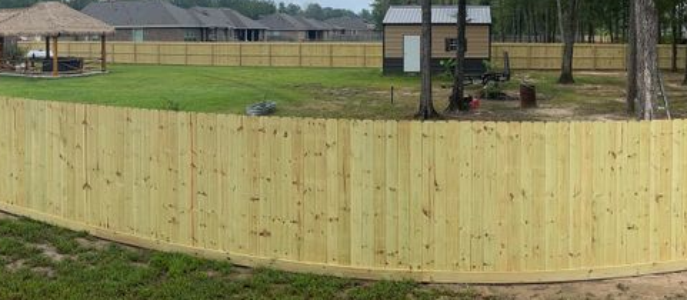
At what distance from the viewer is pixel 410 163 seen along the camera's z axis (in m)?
8.01

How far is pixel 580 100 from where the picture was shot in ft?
93.9

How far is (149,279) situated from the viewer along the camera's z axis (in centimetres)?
819

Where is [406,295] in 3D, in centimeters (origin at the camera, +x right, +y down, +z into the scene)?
(57, 127, 766)

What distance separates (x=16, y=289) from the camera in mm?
7863

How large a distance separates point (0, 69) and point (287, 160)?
37.6m

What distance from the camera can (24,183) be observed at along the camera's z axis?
35.2 ft

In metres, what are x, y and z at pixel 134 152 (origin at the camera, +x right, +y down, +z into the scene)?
(-2.16, 0.01, 9.38)

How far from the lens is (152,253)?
908 cm

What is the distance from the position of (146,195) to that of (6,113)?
265cm

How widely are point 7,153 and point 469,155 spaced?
19.8ft

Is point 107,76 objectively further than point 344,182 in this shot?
Yes

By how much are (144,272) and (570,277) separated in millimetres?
3984

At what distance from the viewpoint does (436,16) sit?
132 ft

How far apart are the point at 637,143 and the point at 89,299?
5.13m

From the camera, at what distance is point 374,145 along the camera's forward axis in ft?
26.4

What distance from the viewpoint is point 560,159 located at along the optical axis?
7.95m

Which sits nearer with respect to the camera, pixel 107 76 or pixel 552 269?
pixel 552 269

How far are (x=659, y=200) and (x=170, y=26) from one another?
7310 cm

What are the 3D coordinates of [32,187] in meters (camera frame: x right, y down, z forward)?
(-3.63, 0.43, 10.66)
